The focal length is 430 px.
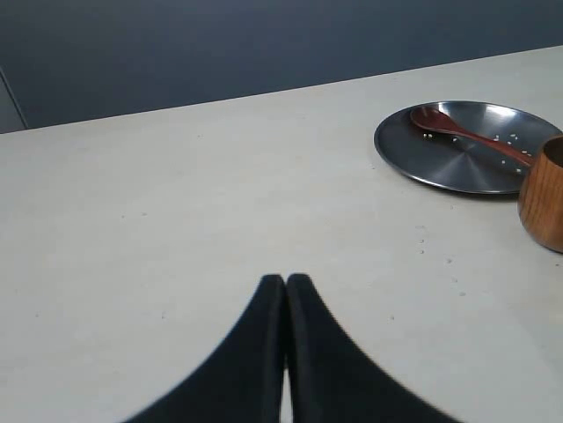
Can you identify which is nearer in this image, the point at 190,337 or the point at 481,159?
the point at 190,337

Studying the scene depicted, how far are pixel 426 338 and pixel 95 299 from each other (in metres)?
0.255

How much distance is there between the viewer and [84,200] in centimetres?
47.2

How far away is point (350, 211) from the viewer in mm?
419

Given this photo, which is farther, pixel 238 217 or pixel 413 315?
pixel 238 217

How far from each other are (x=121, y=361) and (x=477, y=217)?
12.53 inches

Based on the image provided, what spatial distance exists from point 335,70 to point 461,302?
670 millimetres

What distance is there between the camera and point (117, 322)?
0.331m

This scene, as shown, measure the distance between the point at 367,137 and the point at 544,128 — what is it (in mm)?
194

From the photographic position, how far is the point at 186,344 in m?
0.310

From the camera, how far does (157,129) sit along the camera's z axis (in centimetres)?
60.0

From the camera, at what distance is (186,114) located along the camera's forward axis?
636mm

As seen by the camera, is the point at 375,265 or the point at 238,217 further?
the point at 238,217

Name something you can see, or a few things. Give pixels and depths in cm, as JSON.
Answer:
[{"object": "dark wooden spoon", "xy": [466, 132], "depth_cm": 50.2}, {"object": "reddish-brown cup", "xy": [544, 205], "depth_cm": 33.1}, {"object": "flat steel plate", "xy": [440, 162], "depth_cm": 47.6}]

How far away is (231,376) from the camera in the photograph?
0.070m

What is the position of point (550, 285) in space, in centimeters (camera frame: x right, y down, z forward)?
(20.1, 7.0, 32.7)

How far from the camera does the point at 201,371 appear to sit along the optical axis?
7.3 cm

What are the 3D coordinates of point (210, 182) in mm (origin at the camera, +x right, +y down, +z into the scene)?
(-77, -10, 479)
